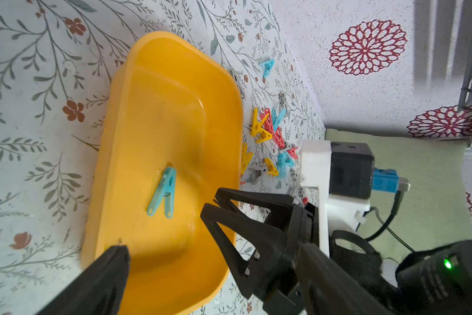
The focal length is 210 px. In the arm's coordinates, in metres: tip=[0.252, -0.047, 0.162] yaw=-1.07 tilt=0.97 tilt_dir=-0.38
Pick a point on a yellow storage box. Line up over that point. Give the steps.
Yellow storage box: pixel (166, 108)
Going straight down, the gripper lands at: (92, 204)
Offset right in the picture ≈ 0.073 m
Offset up in the picture ≈ 0.098 m
Picture right, in the arm's axes = (cos(yaw), sin(yaw)) = (cos(-1.07), sin(-1.07)) = (0.480, -0.877)
Picture up, in the arm's axes = (-sin(yaw), cos(yaw)) = (0.877, 0.480)
Move = offset right × picture right + offset up × picture up = 0.073 × (0.480, -0.877) + 0.098 × (0.877, 0.480) = (0.121, -0.017) m
New position = tip + move = (0.252, -0.047) + (0.121, -0.017) = (0.373, -0.064) m
Distance to move = √(0.121² + (-0.017)²) = 0.122 m
Lined up before moving (within 0.02 m)? 0.122 ≥ 0.02, so no
